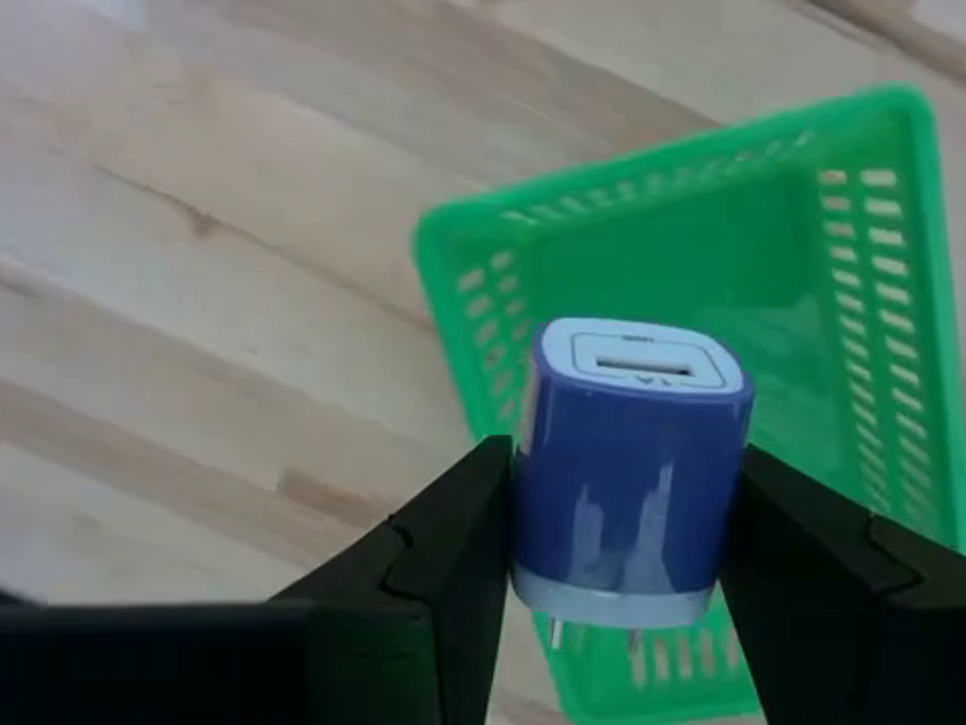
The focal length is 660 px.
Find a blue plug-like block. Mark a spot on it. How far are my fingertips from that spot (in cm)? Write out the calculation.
Where the fingertips would meet: at (622, 470), depth ≈ 10.9 cm
Blue plug-like block: at (628, 474), depth ≈ 8.1 cm
Forward = object depth - fingertip depth = 8.1 - 10.9 = -2.8 cm
Right of the fingertips ≈ -0.2 cm
Down from the fingertips ≈ -0.4 cm
Total distance = √(forward² + right² + down²) = √((-2.8)² + (-0.2)² + (-0.4)²) = 2.8 cm
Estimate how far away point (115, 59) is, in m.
0.200
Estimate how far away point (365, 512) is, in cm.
24.4
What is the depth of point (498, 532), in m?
0.086
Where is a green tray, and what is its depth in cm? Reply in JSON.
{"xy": [866, 303], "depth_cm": 18.9}
